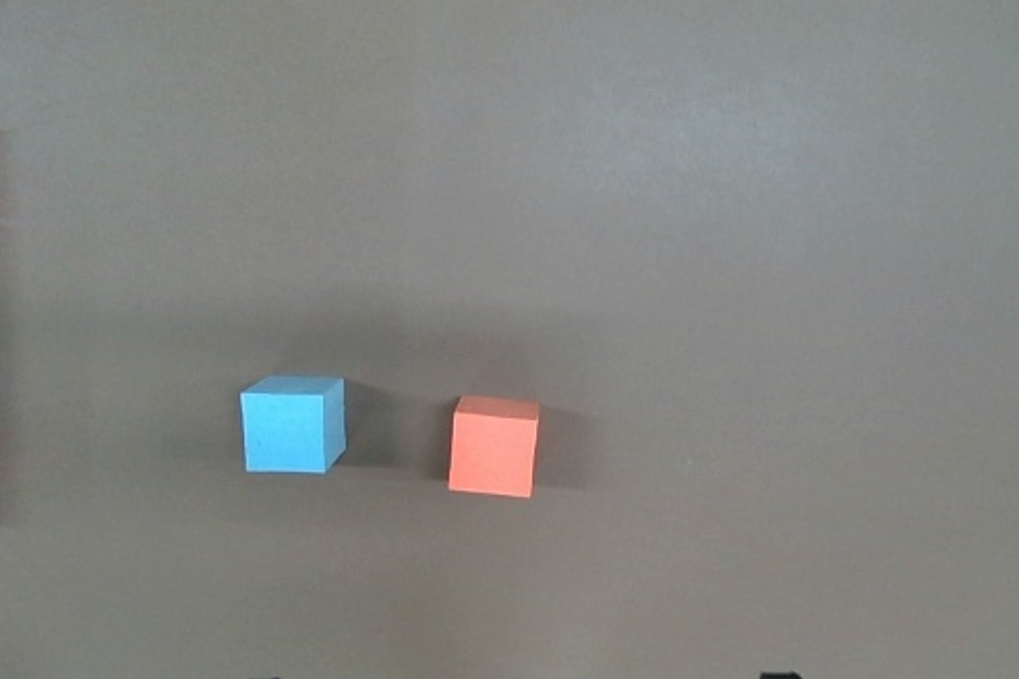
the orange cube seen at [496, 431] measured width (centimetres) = 6.1
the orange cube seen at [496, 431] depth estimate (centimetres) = 58.6
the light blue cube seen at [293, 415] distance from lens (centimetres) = 57.5
